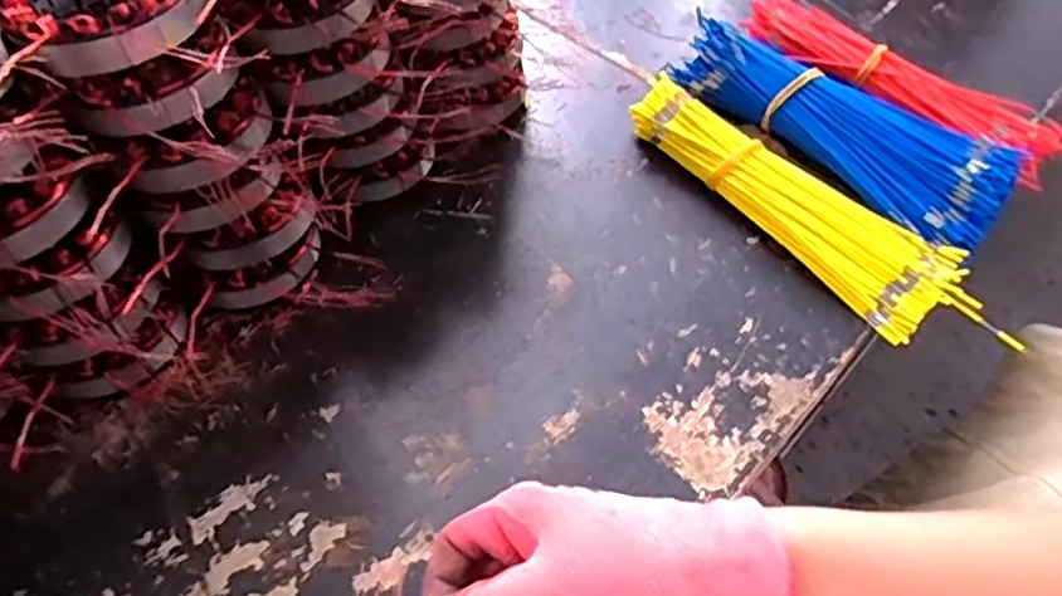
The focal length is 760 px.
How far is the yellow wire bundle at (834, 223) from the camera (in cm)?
50.4
